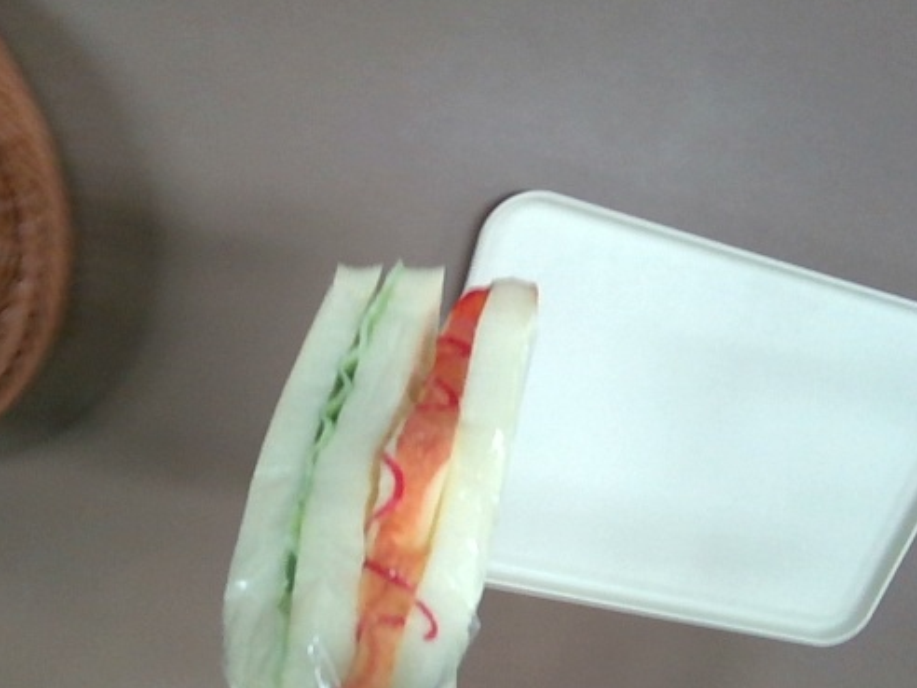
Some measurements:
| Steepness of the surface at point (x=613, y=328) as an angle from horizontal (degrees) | 1 |
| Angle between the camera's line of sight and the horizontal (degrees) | 74 |
